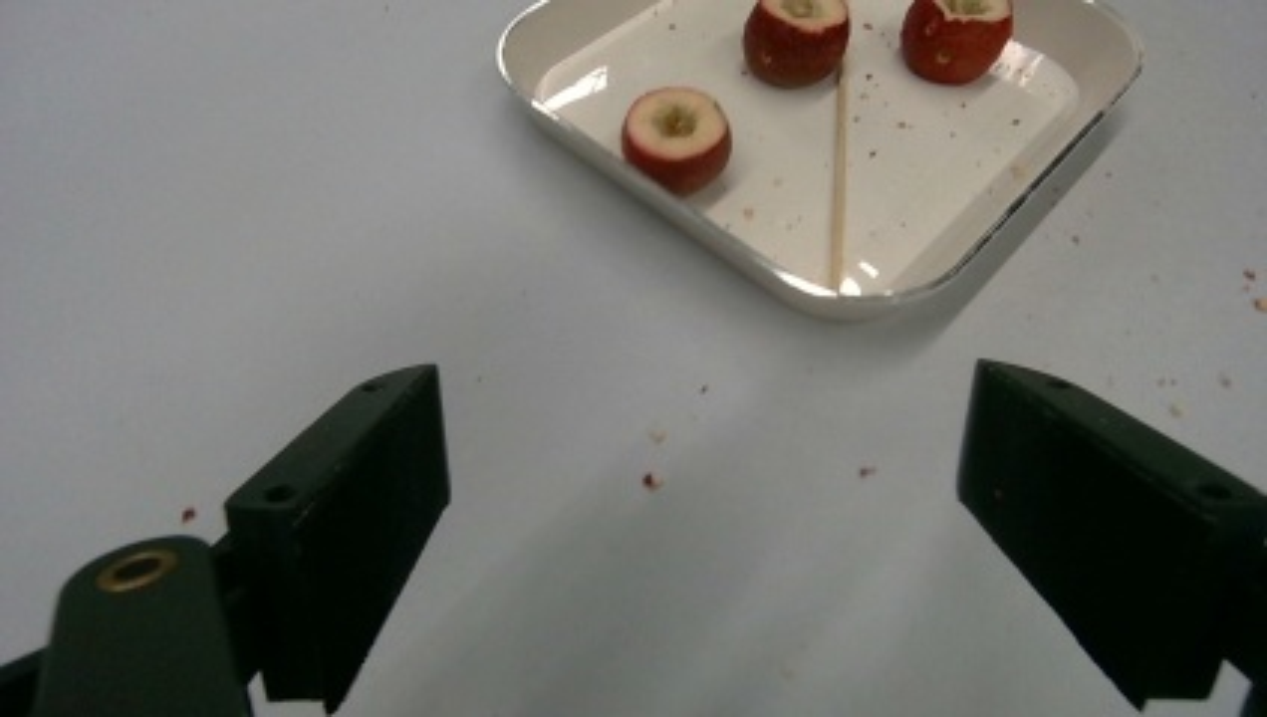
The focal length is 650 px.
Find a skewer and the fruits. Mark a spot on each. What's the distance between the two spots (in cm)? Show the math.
Skewer: pixel (838, 168), depth ≈ 18.4 cm
Fruits: pixel (679, 141), depth ≈ 16.8 cm
Gap across the image ≈ 4.6 cm
Depth gap = 18.4 − 16.8 = 1.6 cm
Straight-line distance = √(gap across the image² + depth gap²) = √(4.6² + 1.6²) = 4.9 cm
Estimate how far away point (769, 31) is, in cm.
18.8
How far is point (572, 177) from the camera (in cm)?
19.0
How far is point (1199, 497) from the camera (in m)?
0.061
